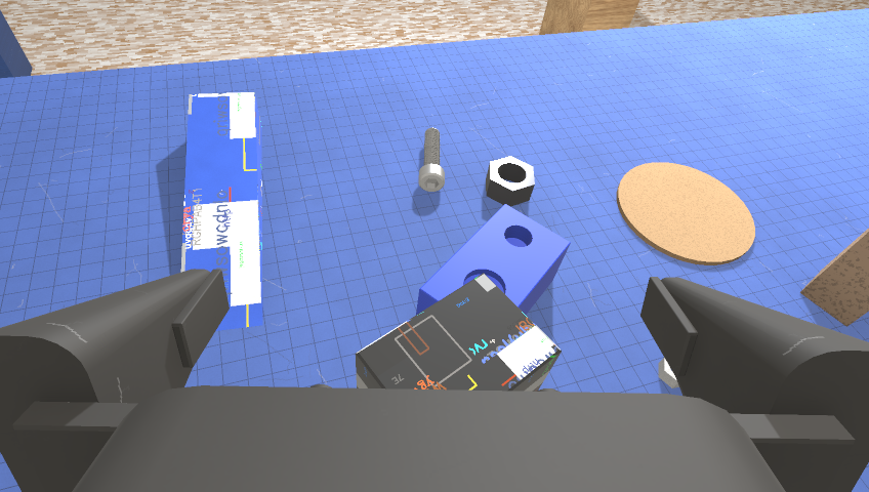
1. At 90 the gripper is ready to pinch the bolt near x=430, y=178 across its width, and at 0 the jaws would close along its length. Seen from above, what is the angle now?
~90 deg
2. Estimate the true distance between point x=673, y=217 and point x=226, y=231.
~30.9 centimetres
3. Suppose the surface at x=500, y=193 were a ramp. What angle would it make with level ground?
~90 deg
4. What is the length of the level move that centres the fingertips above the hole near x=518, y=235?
~13.7 centimetres
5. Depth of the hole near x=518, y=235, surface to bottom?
~1.2 centimetres
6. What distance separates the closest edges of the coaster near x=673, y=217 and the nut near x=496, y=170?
~6.7 centimetres
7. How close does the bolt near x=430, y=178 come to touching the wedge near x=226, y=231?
~10.8 centimetres
